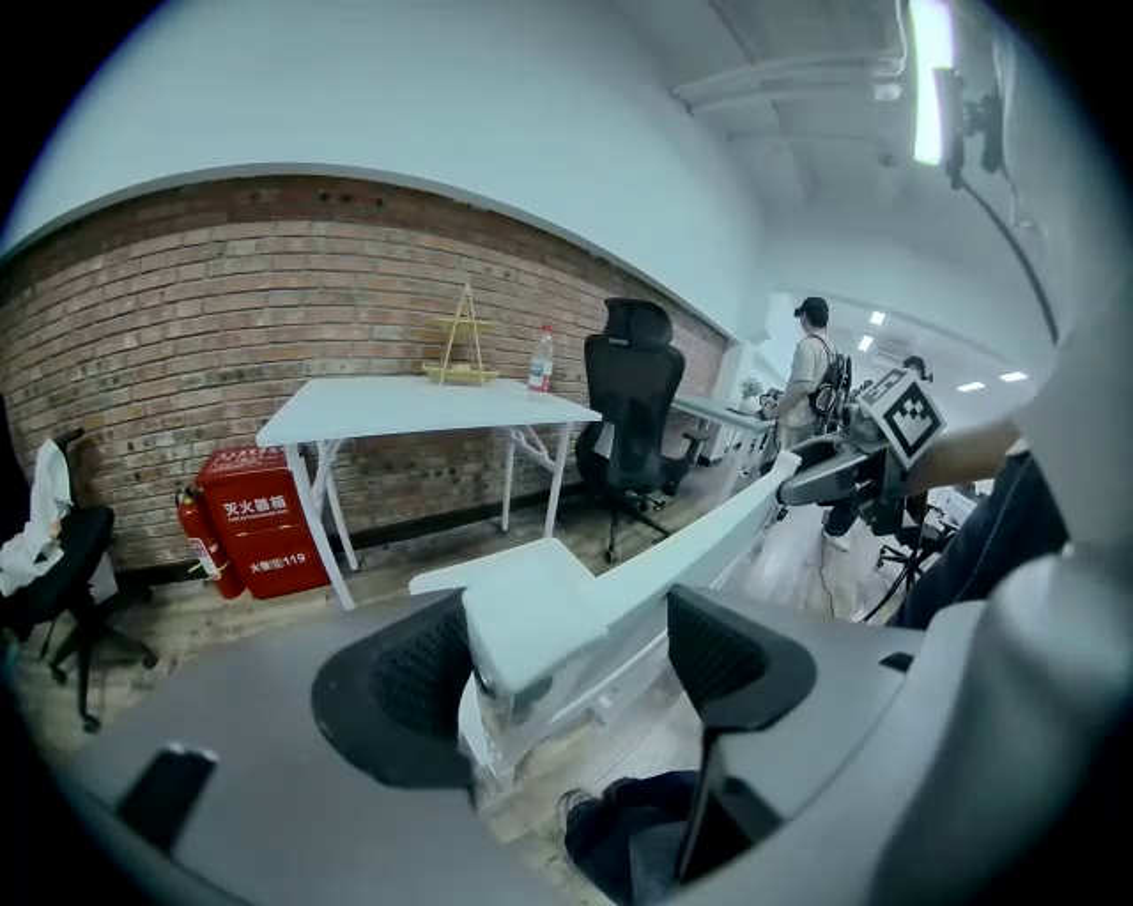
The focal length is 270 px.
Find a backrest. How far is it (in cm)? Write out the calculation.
Pixel: (634, 372)
Opposite edges: (623, 488), (639, 301)
Span in pixels = sqrt((639 - 623)**2 + (488 - 301)**2) = 188 px
Real span ~ 77.7 cm
Depth = focal length * real span / span in pixels = 270 * 77.7 / 188 = 111.6 cm
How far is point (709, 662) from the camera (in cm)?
8.0
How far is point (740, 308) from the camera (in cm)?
217.9
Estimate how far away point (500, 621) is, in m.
0.090
